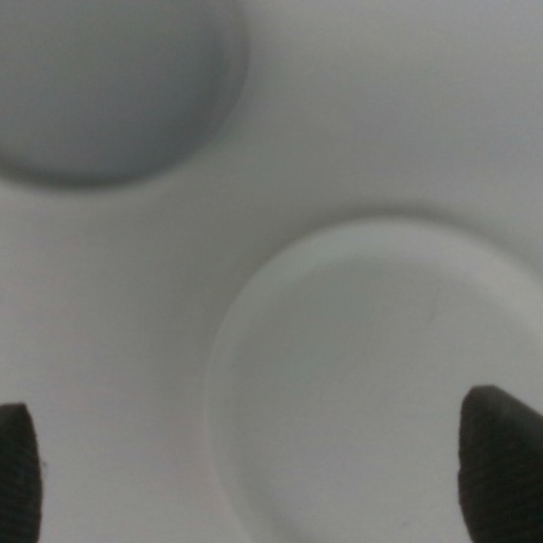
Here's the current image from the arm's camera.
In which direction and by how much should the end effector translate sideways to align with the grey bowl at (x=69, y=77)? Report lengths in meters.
Left by 0.094 meters
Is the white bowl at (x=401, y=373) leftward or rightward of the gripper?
Right
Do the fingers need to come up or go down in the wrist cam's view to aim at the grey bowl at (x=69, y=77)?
Up
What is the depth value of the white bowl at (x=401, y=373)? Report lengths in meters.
About 0.346 meters
